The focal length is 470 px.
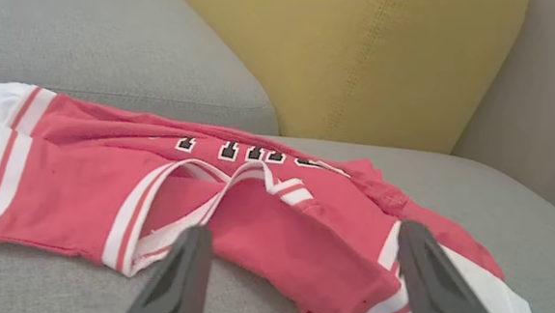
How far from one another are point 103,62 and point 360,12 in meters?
0.331

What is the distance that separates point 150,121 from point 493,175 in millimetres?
502

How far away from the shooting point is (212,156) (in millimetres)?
335

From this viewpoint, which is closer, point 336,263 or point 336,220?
point 336,263

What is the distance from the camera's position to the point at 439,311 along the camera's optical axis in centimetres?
7.6

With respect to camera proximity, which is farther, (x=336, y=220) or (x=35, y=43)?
(x=35, y=43)

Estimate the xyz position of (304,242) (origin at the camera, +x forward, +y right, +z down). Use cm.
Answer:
(25.5, 1.5, 4.7)

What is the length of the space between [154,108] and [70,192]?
12.71 inches

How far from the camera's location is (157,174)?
11.55 inches

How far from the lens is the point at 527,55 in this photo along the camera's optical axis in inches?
29.79

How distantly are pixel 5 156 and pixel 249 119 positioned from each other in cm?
40.8

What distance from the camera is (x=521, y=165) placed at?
2.471 feet

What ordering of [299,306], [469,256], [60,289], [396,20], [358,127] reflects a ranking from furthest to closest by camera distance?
1. [358,127]
2. [396,20]
3. [469,256]
4. [299,306]
5. [60,289]

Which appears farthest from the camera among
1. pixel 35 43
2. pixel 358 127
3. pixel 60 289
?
pixel 358 127

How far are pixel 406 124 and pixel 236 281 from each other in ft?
1.703

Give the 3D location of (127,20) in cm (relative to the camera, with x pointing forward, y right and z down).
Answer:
(69.6, -21.1, -19.1)

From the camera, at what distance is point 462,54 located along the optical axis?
69.6cm

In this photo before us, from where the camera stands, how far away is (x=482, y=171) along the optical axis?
2.167 feet

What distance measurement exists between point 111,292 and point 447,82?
0.611 m

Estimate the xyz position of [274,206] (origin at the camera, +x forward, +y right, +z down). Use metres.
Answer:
(0.268, -0.001, 0.028)

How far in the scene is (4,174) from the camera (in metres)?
0.276

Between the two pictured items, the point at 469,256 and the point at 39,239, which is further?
the point at 469,256

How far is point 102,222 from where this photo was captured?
266mm
